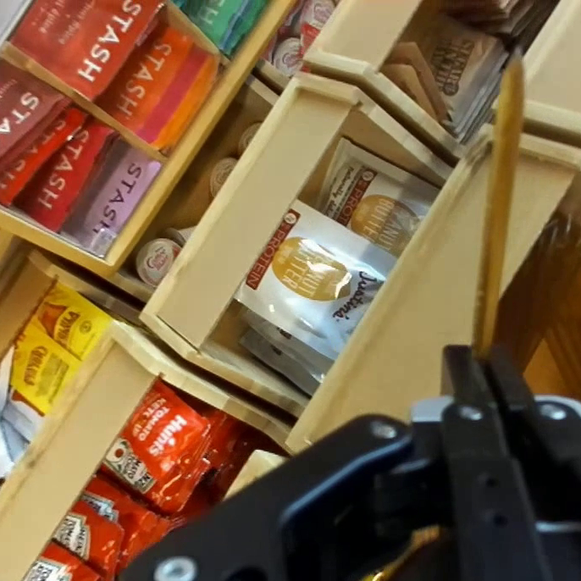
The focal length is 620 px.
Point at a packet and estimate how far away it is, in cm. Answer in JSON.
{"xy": [376, 197], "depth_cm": 36.5}
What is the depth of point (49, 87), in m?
0.309
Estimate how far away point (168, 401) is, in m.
0.316
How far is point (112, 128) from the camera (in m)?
0.334
